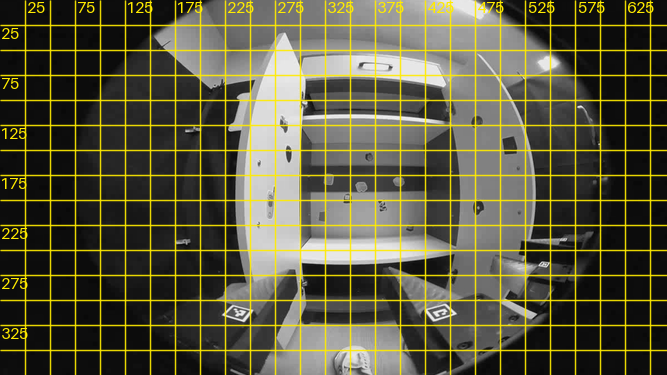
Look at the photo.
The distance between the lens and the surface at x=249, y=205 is 8.4 in.
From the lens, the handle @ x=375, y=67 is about 18.8 in away.
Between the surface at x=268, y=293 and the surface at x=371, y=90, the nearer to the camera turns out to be the surface at x=268, y=293.
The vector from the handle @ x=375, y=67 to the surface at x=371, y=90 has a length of 4.2 in.
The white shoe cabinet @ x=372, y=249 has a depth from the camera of 20.0 in.
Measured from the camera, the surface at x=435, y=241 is 20.6 in away.
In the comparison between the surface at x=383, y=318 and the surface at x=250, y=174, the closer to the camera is the surface at x=250, y=174.
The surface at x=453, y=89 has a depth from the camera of 14.9 in.
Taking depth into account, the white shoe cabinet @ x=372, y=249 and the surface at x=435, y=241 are 9.2 in apart.
